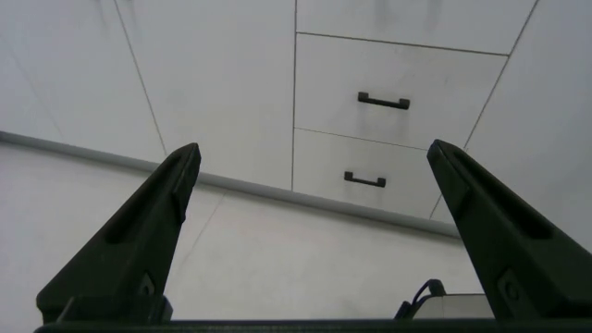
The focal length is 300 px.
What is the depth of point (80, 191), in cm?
98.3
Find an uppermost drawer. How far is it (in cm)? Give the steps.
Position in the image: (406, 18)
Endpoints: (298, 26), (519, 26)
Span in the image = 519 - 298 = 221 px
True span ≈ 36.9 cm
Distance from the camera = focal length · true span / span in the image = 300 · 36.9 / 221 = 50.1 cm
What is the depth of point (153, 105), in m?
0.797
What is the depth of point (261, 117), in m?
0.726
